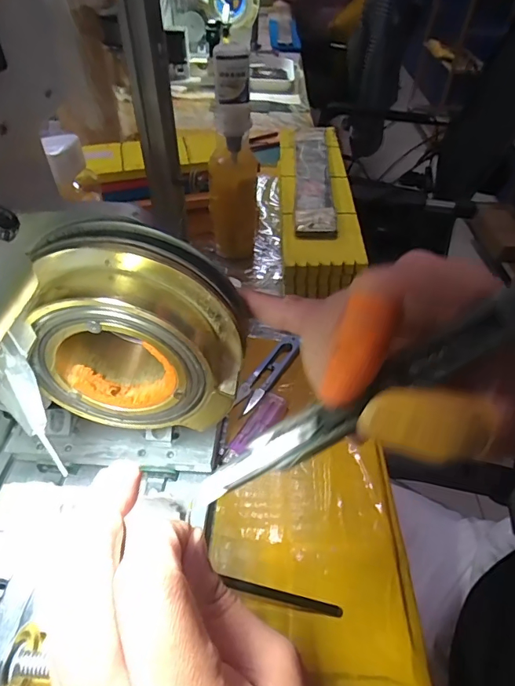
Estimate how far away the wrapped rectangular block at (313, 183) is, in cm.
55.2
